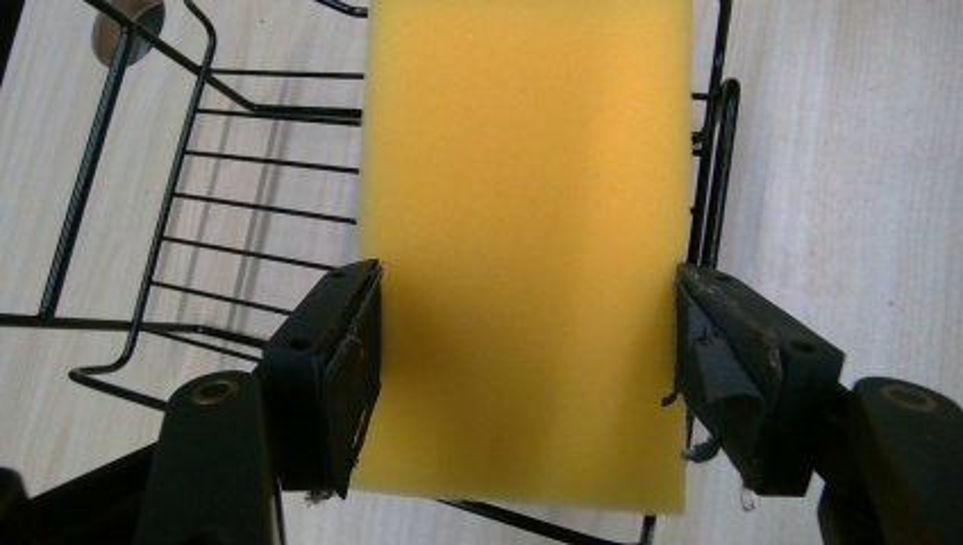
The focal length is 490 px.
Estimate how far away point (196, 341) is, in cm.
20.7
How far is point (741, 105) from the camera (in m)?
0.175
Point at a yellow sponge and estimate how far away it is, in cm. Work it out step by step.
Position in the image: (523, 253)
Edges: (361, 251), (683, 256)
Size in the image = √((683 − 361)² + (256 − 251)²) = 322 px
Actual size ≈ 6.4 cm
Depth = focal length × actual size / size in the image = 490 × 6.4 / 322 = 9.7 cm
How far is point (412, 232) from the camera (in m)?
0.098
